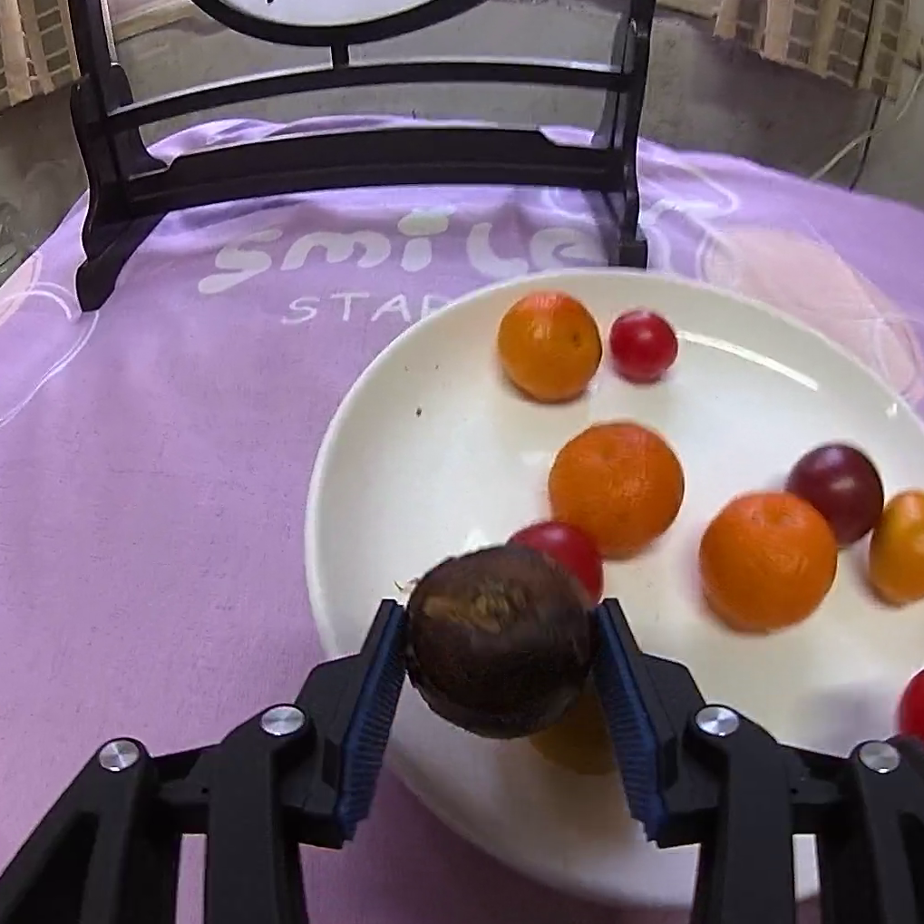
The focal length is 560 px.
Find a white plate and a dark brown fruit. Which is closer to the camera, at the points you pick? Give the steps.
White plate: at (415, 445), depth ~ 20.5 cm
Dark brown fruit: at (501, 649), depth ~ 10.2 cm
Compare the depths: 10.2 < 20.5
Answer: dark brown fruit
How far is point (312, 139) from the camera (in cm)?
29.1
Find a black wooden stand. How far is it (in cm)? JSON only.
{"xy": [361, 146], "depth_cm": 29.7}
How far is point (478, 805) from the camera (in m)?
0.12
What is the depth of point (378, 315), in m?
0.26
